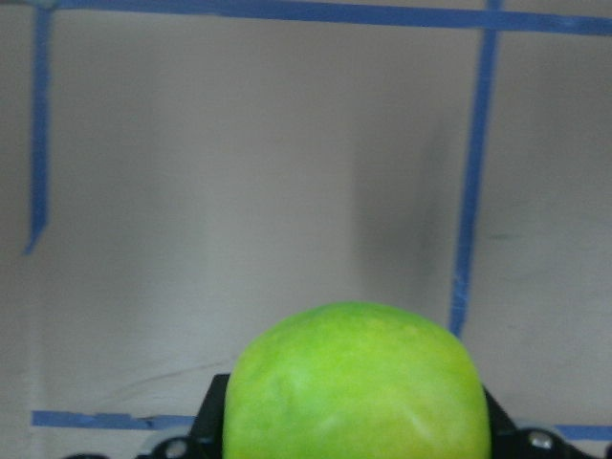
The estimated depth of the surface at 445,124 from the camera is 25 centimeters.
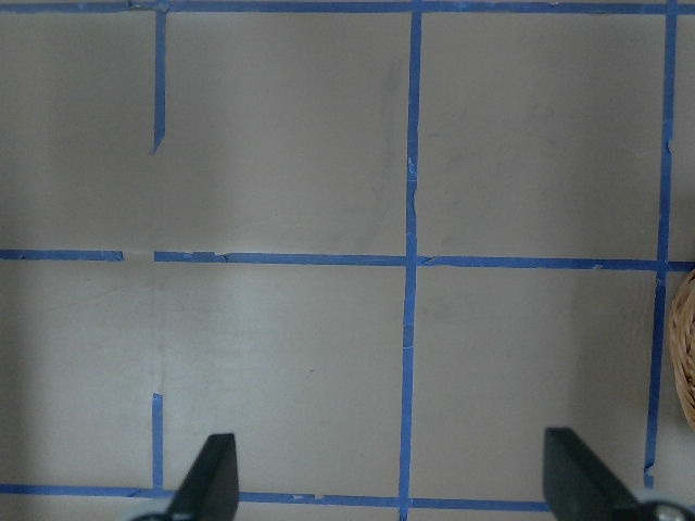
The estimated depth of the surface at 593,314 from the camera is 48 centimeters.
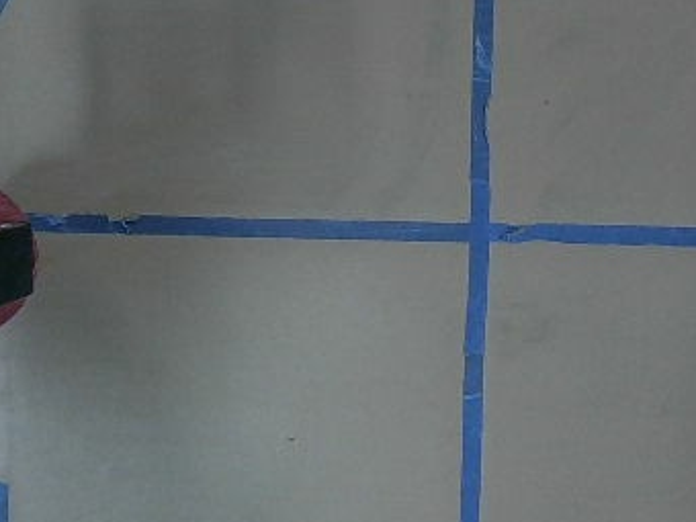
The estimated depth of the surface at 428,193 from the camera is 48 centimeters.
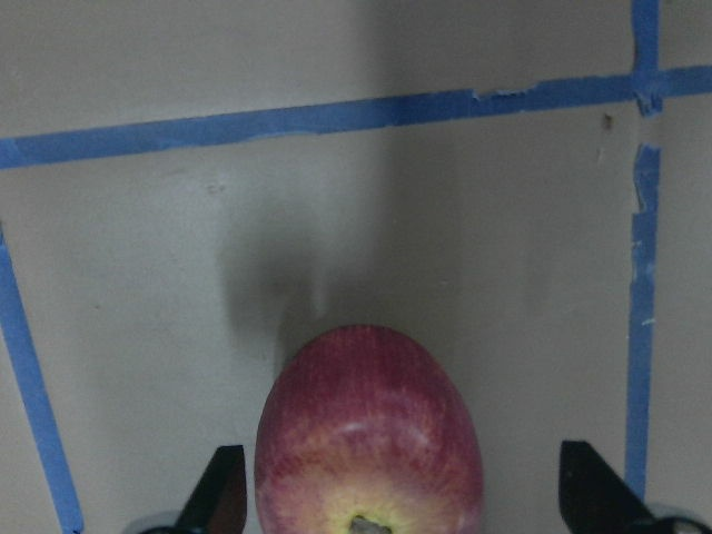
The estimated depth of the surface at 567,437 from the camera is 22 centimeters.
